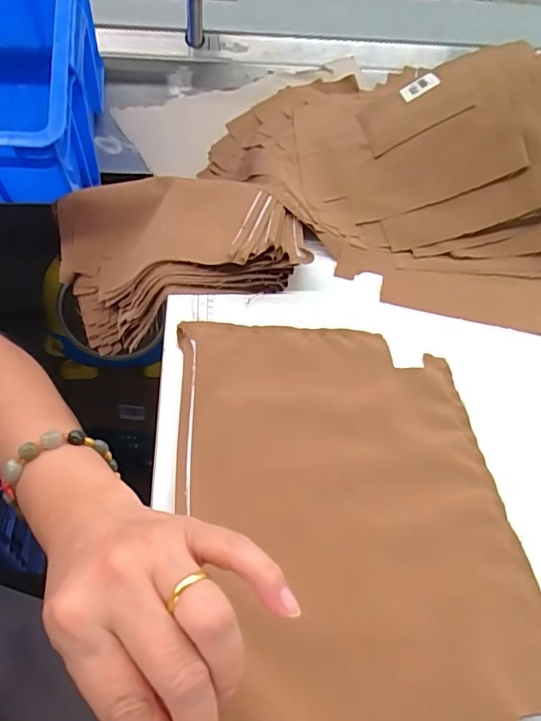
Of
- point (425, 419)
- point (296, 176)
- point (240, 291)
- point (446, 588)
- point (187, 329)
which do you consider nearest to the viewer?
point (446, 588)

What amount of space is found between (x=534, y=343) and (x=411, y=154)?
0.266 metres

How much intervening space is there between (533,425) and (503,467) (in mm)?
51

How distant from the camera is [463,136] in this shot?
0.586 metres

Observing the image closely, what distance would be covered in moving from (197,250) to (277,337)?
4.98 inches

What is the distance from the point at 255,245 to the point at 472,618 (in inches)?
14.44

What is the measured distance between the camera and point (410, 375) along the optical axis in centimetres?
42.3

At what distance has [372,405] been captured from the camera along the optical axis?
39.2 cm

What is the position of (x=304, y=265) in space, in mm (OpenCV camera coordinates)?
(31, -88, 488)

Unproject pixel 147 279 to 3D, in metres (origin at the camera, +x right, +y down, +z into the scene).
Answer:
(-0.129, -0.081, 0.503)

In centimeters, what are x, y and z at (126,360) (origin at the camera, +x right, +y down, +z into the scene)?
(-27.7, 0.5, 90.1)

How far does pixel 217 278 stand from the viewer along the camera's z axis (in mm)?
481

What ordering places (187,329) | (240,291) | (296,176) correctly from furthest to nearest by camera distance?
(296,176), (240,291), (187,329)

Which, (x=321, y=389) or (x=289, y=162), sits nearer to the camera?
(x=321, y=389)

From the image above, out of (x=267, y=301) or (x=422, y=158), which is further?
(x=422, y=158)

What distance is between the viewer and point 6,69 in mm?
740

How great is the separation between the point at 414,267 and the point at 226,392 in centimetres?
27.4

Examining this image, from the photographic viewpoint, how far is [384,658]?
24.6cm

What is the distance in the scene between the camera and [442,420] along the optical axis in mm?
389

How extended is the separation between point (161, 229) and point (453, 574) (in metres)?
0.453

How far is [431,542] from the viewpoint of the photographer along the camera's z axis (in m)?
0.306

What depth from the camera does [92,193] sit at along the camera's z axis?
578 millimetres

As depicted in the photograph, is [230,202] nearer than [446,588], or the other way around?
[446,588]
